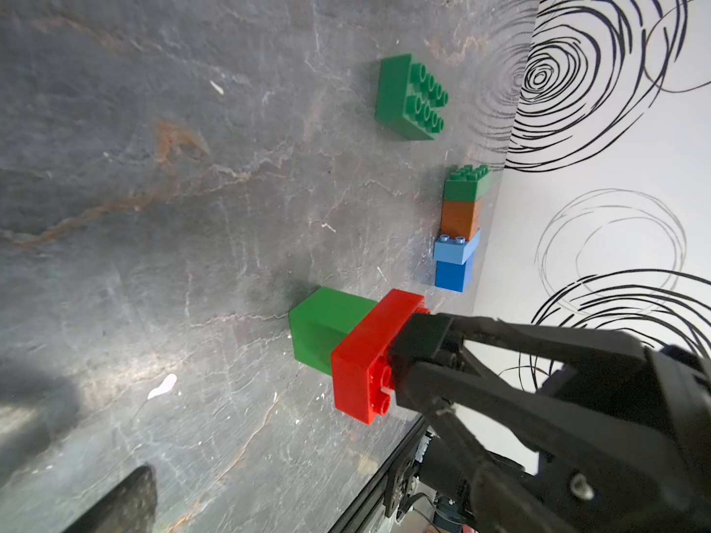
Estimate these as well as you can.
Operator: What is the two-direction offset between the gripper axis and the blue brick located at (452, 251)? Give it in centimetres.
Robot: It's 15.0 cm to the right and 3.0 cm down in the gripper's frame.
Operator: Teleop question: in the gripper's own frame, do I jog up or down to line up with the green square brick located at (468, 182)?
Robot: Shift up.
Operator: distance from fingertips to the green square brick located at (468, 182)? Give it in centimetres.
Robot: Something like 32.0 cm.
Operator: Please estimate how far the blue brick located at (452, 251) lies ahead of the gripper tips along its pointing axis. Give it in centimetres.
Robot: 26.5 cm in the pointing direction.
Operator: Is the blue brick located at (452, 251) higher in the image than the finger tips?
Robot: Yes.
